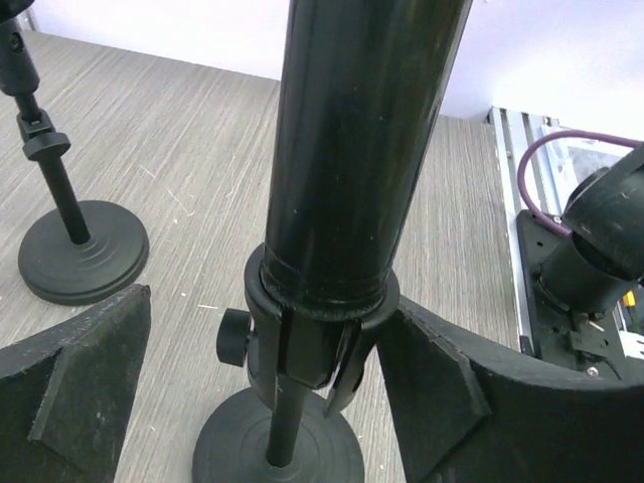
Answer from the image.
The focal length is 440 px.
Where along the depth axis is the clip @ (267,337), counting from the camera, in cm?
11.3
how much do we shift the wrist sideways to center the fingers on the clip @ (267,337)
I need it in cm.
right by 0.2
